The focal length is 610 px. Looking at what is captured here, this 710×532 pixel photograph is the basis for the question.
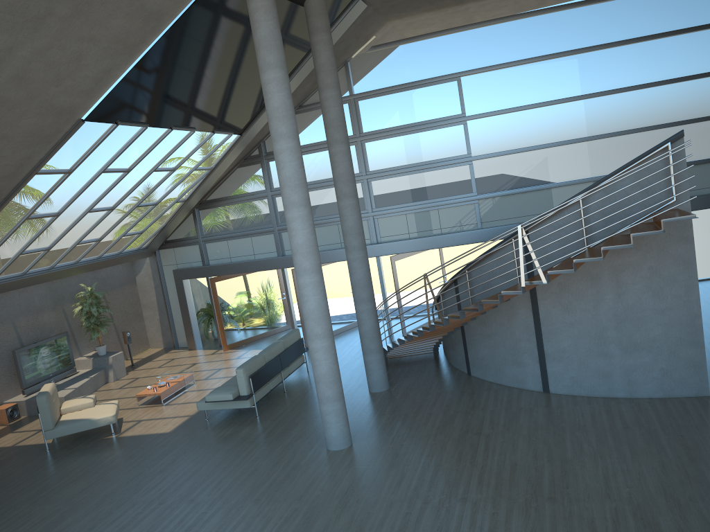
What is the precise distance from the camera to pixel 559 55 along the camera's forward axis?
517 inches

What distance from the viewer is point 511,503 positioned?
6.57 m

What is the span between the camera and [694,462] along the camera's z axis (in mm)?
6797

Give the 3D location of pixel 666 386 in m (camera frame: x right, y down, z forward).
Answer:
(4.35, 1.68, 8.59)

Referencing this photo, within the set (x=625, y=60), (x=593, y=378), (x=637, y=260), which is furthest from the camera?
(x=625, y=60)

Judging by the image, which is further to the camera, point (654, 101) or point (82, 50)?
point (654, 101)

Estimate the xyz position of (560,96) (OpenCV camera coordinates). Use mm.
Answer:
(4451, -3670, 13312)

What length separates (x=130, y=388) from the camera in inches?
550

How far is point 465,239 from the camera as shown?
45.3 ft

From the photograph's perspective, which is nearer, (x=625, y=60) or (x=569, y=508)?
(x=569, y=508)

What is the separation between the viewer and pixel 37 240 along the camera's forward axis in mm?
11679

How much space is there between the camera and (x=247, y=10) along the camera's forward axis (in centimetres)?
925

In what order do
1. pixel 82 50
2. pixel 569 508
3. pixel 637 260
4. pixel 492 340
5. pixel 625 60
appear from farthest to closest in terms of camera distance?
pixel 625 60 → pixel 492 340 → pixel 637 260 → pixel 82 50 → pixel 569 508

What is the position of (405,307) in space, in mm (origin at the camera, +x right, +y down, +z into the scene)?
(1176, 965, 14389)

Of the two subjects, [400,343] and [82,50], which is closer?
[82,50]

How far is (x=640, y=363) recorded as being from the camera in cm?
867

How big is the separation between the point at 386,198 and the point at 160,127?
18.2 ft

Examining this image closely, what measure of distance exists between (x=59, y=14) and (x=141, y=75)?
2.09 meters

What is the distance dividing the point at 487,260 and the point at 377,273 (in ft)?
54.1

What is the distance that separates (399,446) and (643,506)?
3272mm

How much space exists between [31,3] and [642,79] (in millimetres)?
11655

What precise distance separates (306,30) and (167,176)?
14.1 ft

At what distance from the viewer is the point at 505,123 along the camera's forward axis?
13.6 metres
